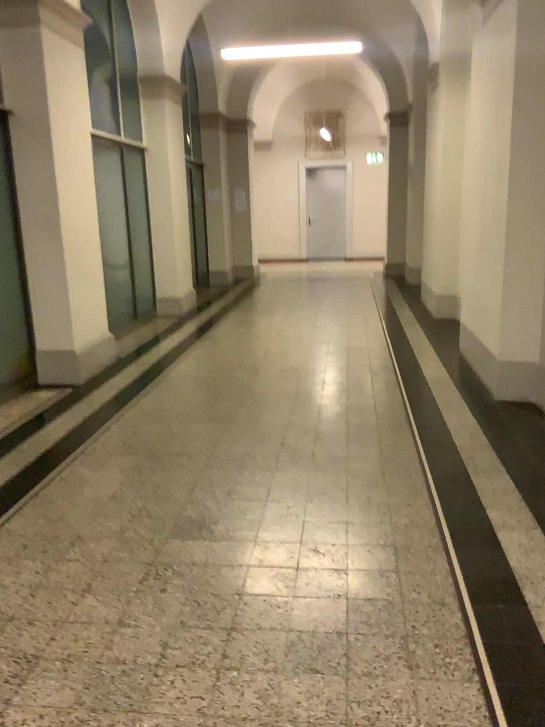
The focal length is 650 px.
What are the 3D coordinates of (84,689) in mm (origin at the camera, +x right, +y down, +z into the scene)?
(-575, 997, 1999)

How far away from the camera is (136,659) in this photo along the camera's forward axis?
2.13 m

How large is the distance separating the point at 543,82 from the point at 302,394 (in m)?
2.66

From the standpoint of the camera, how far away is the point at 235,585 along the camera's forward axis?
2526mm

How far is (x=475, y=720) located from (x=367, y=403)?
295 cm

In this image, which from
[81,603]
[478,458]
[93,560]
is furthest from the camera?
[478,458]

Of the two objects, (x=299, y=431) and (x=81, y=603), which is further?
(x=299, y=431)

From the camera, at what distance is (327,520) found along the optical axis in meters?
3.01

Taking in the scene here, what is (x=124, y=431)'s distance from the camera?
14.1 ft

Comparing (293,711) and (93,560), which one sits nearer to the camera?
(293,711)

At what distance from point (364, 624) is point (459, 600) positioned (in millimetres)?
379

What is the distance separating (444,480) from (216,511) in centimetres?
119

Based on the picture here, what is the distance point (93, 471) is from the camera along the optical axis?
12.0 feet

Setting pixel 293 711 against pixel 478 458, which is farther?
pixel 478 458

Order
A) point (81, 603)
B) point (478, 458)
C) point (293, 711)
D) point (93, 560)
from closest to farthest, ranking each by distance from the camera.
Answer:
point (293, 711), point (81, 603), point (93, 560), point (478, 458)

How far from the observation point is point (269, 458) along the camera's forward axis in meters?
3.75

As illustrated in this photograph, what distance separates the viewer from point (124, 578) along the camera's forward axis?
8.49 feet

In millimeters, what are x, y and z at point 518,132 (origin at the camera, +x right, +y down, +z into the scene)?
(1647, -1547, 4345)

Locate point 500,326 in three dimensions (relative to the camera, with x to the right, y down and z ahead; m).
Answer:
(1.66, -0.27, 4.75)

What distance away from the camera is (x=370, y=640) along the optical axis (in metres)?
2.17

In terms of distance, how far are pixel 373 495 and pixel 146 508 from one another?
112 cm

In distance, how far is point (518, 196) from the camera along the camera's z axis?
14.7 ft

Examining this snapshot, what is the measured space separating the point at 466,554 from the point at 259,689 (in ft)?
3.61
